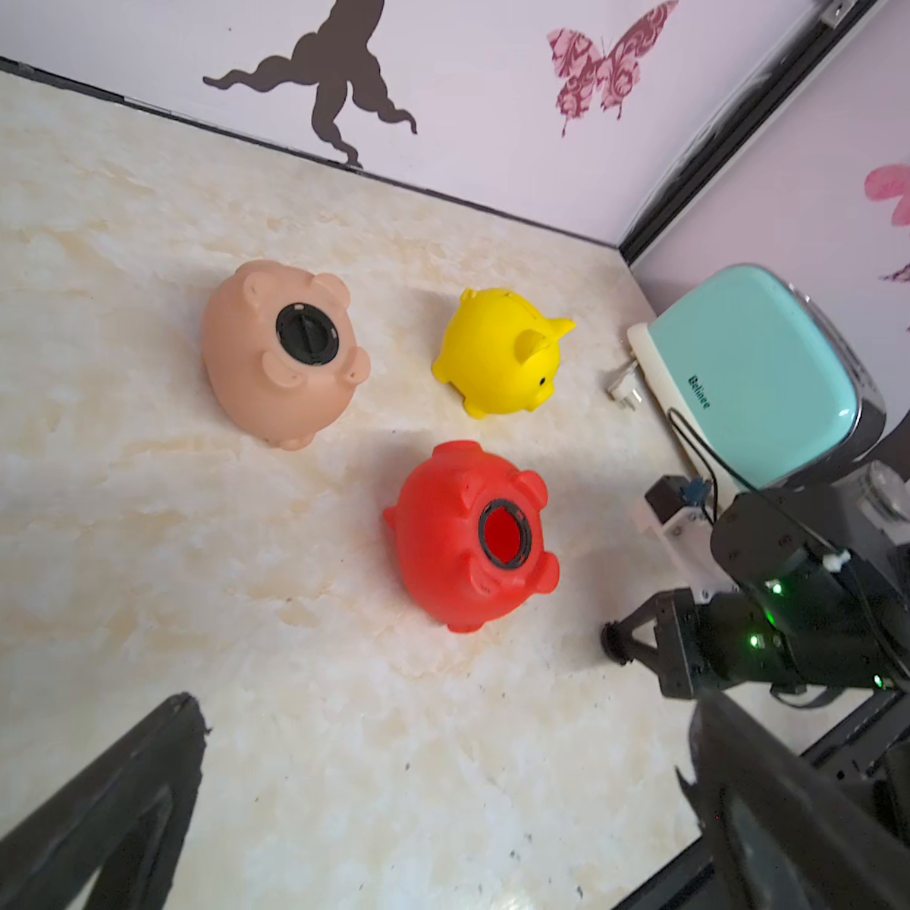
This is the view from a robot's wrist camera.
**From the wrist camera's view, on which side of the gripper, left or right, could another object sit while sharing the yellow piggy bank seen at [498, 362]'s side?**
Right.

**Scanning the photo from top to bottom, which of the yellow piggy bank seen at [498, 362] or the red piggy bank seen at [462, 519] would you reach last?**
The red piggy bank.

**Of the gripper's right or left sides in the wrist camera view, which one lacks the yellow piggy bank seen at [498, 362]?**
Left.

